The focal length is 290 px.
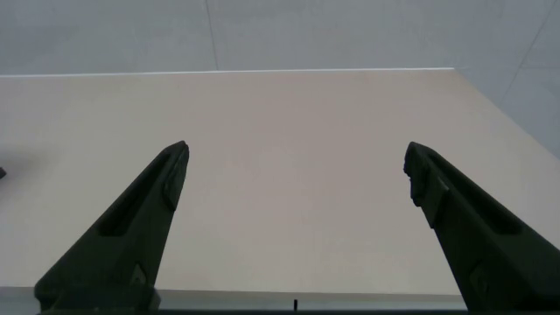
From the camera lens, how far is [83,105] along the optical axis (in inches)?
24.33

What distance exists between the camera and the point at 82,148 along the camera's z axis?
50.8 centimetres

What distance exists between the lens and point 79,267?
64mm

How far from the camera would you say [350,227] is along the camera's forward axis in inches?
14.47

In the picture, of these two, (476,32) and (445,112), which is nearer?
(445,112)

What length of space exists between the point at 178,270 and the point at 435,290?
0.287m

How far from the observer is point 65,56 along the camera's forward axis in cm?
75.0

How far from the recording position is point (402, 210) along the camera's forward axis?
0.383 m

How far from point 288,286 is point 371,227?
13.0cm

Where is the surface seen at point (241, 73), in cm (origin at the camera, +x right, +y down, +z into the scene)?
(-8.9, -19.9, 68.8)

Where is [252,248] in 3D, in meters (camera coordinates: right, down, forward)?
(-0.033, 0.112, 0.352)

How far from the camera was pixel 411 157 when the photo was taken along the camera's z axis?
11.7 cm

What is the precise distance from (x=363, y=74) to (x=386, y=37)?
0.115 m

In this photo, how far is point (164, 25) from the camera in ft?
2.242

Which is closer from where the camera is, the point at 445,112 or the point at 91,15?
the point at 445,112

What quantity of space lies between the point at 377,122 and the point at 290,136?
0.542 feet

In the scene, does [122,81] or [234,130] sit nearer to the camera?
[234,130]
